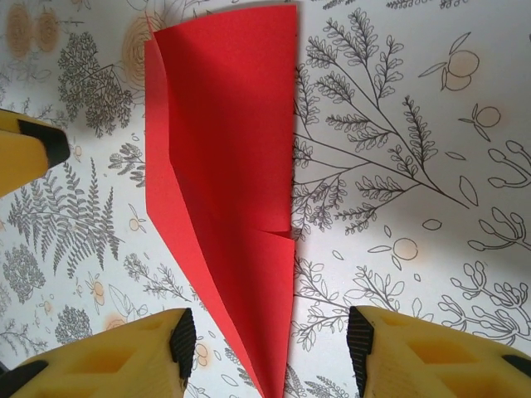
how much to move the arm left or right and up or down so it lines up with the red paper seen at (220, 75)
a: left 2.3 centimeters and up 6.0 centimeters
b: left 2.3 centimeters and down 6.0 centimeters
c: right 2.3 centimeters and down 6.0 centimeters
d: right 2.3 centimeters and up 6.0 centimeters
a: left 2.3 centimeters and up 6.0 centimeters
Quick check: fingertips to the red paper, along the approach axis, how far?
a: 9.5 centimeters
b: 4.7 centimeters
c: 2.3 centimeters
a: 9.5 centimeters
